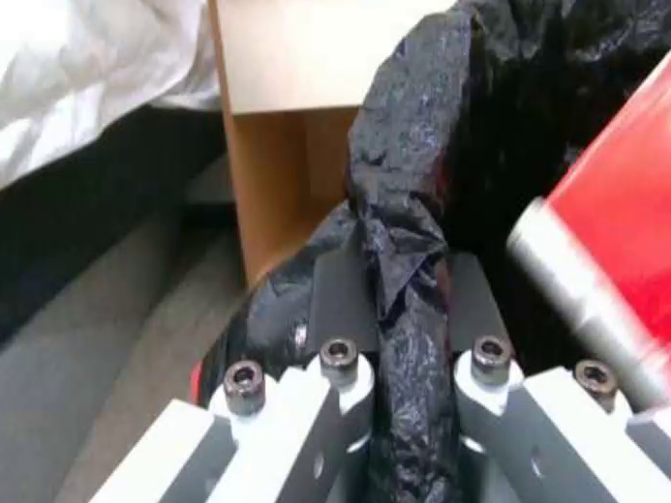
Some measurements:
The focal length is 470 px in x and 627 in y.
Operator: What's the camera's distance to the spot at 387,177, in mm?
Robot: 108
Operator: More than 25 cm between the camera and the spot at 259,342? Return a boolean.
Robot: false
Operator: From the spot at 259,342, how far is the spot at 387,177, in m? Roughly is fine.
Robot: 0.05
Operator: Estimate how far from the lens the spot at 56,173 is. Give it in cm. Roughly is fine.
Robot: 49
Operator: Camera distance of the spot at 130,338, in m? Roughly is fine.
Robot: 0.78
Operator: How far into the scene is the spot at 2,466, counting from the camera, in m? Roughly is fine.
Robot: 0.48
